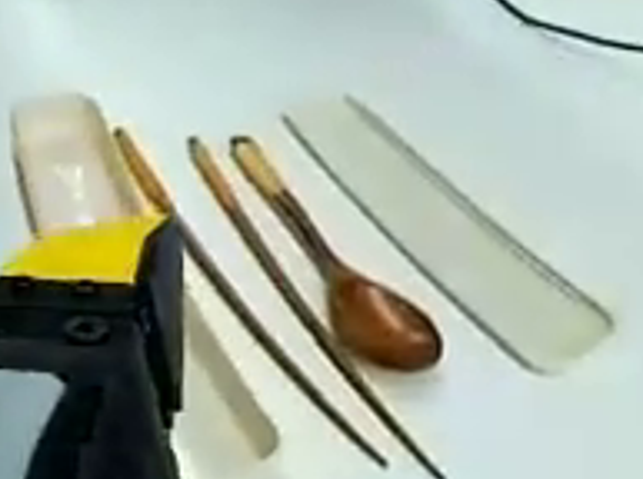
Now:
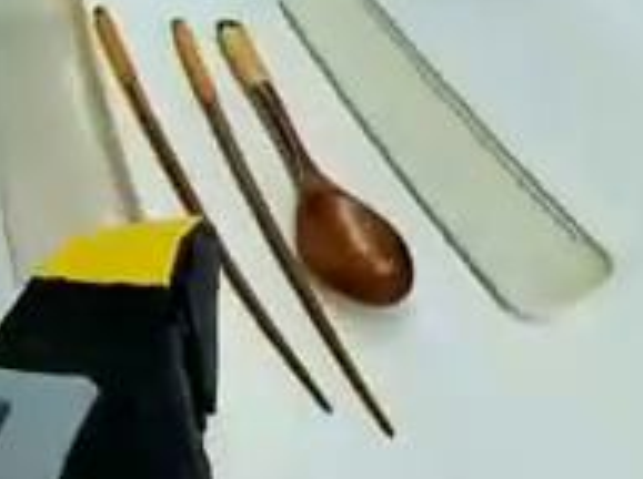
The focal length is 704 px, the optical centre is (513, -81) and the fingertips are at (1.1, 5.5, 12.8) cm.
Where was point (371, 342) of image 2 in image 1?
[411, 403]
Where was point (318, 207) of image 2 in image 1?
[348, 295]
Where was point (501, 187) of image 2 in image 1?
[505, 265]
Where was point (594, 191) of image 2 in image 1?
[589, 260]
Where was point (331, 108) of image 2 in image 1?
[346, 210]
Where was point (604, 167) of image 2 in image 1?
[595, 240]
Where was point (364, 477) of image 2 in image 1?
out of view
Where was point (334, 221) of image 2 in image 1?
[365, 304]
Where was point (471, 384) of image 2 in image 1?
[504, 432]
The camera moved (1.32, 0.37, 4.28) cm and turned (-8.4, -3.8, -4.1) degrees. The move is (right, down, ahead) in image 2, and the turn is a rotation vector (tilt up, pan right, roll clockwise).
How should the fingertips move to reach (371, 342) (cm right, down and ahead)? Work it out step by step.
In image 1: (411, 403)
Lens distortion: too large to triangulate
Depth by eye ≈ 21.3 cm
Right of the camera ≈ -5.0 cm
Down from the camera ≈ 15.0 cm
Offset = (right, down, depth) − fingertips = (-5.0, 15.0, 21.3) − (1.1, 5.5, 12.8) = (-6.1, 9.5, 8.5) cm
Between the fingers? no
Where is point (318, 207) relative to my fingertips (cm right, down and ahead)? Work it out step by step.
In image 1: (348, 295)
Lens distortion: too large to triangulate
Depth by eye ≈ 25.2 cm
Right of the camera ≈ -7.6 cm
Down from the camera ≈ 11.3 cm
Offset = (right, down, depth) − fingertips = (-7.6, 11.3, 25.2) − (1.1, 5.5, 12.8) = (-8.7, 5.8, 12.4) cm
Between the fingers? no
